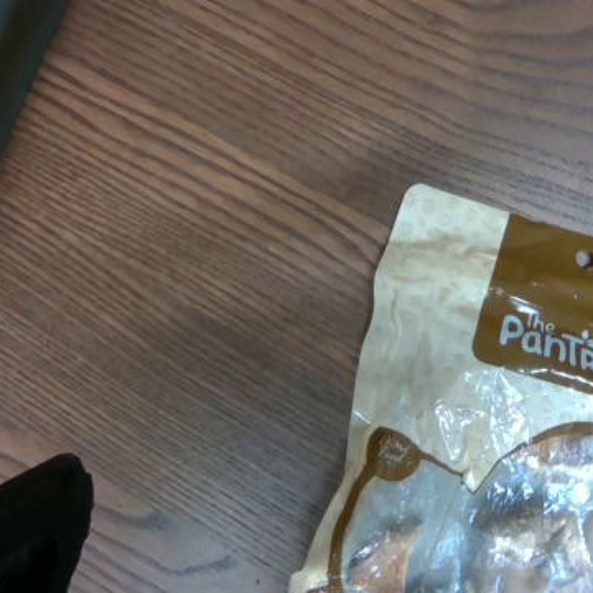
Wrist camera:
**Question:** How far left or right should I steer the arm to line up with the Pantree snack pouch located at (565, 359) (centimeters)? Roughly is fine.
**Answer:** 8 right

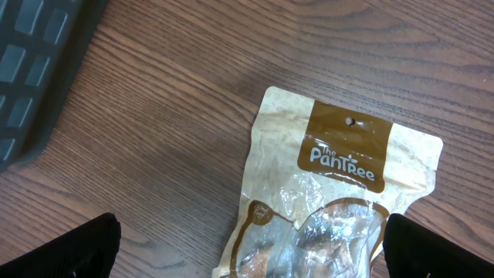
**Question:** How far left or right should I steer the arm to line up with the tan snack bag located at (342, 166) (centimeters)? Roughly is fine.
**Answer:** 8 right

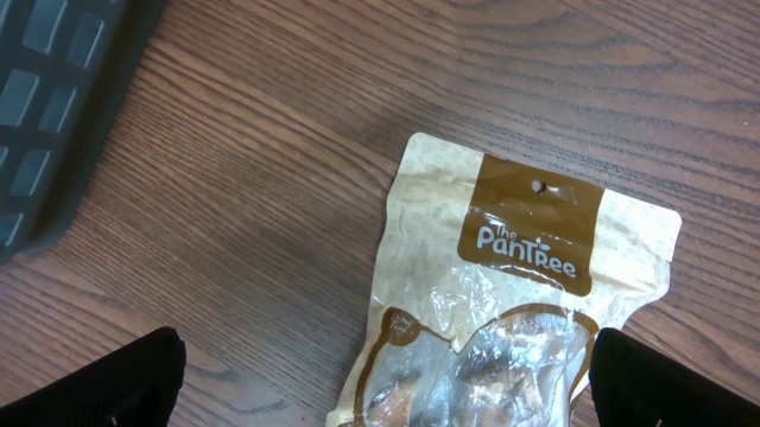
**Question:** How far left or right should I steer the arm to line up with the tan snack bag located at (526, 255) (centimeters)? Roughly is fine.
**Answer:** 8 right

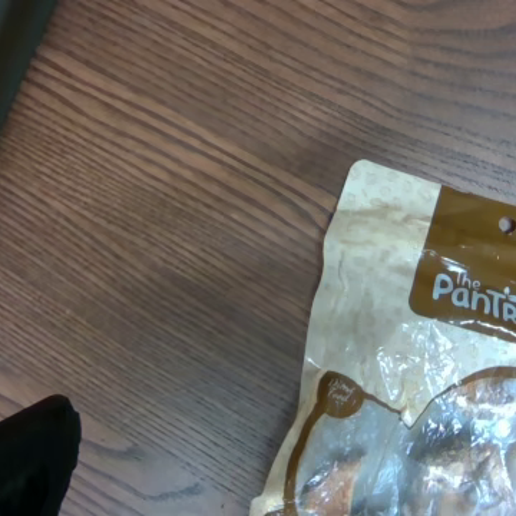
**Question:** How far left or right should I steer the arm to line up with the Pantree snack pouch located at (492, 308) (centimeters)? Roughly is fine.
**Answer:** 8 right

